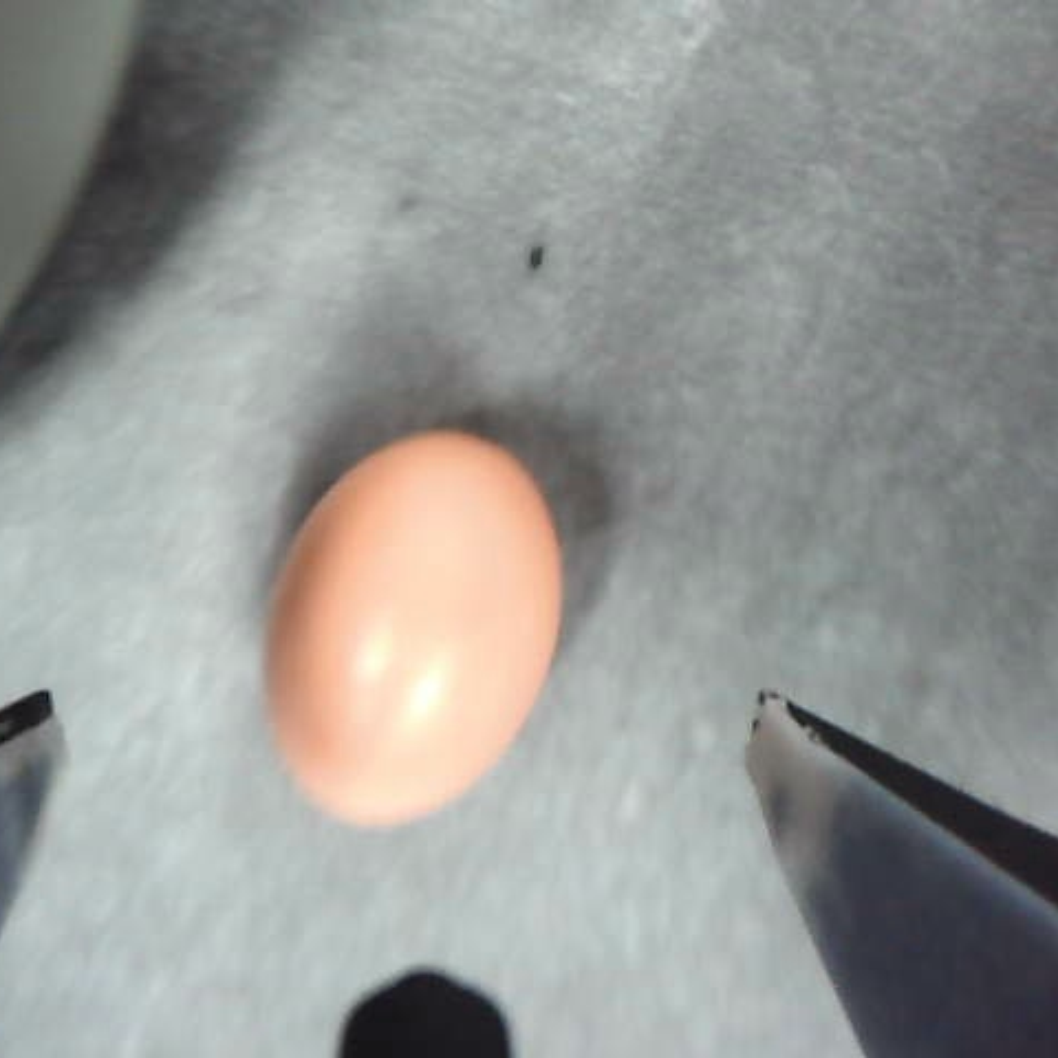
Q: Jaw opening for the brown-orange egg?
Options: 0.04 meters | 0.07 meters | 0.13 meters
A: 0.04 meters
